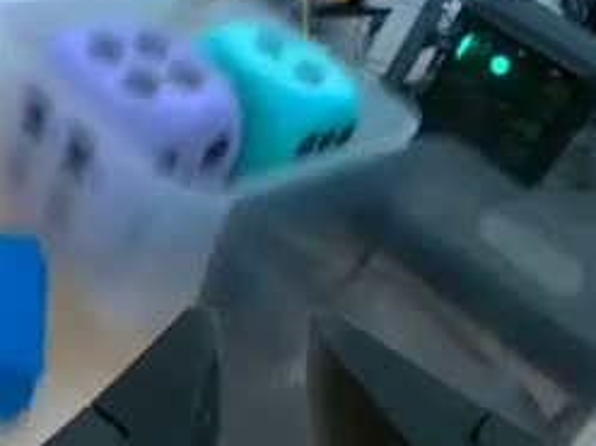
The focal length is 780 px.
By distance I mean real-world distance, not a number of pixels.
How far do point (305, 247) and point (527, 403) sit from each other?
0.453 ft

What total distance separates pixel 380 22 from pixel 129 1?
135.16 inches

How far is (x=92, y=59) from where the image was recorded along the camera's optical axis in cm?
33.1

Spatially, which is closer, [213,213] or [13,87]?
[213,213]

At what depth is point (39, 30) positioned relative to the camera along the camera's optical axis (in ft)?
1.165

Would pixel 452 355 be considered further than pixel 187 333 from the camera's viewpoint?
Yes

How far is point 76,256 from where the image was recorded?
12.62 inches

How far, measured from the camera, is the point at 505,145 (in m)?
2.879

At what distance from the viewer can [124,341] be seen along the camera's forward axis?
12.57 inches

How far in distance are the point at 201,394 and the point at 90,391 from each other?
228mm

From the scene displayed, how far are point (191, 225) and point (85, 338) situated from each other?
7.0cm

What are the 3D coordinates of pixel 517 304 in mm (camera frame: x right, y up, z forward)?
(110, -42, 419)

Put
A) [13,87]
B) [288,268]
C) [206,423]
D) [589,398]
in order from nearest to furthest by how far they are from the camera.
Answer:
[206,423]
[13,87]
[288,268]
[589,398]

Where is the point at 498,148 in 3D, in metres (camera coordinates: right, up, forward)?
(0.694, 0.265, 2.895)

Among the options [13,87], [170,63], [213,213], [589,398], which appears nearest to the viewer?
[213,213]

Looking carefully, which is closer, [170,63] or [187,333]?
[187,333]

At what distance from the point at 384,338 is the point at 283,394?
0.138m

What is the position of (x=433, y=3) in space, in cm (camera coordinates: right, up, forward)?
(50.1, 83.4, 306.8)

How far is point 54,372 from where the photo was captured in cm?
29.0

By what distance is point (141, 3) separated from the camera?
1.402ft

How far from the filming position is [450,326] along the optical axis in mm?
430

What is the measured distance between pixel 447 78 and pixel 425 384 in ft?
9.588

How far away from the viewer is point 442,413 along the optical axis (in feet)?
0.253
